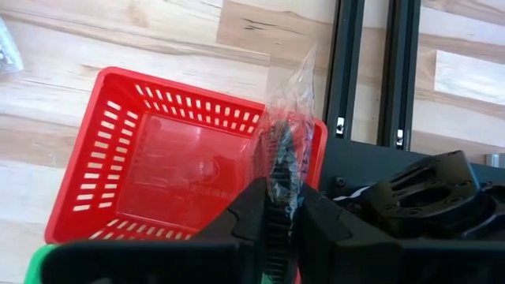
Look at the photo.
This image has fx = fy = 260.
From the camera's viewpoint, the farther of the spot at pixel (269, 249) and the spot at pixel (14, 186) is the spot at pixel (14, 186).
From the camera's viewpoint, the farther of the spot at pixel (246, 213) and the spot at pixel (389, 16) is the spot at pixel (389, 16).
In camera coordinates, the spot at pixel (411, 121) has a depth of 22.3 centimetres.
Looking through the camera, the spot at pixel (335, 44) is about 23.4 centimetres away.
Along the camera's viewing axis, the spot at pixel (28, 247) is 19.3 centimetres out.
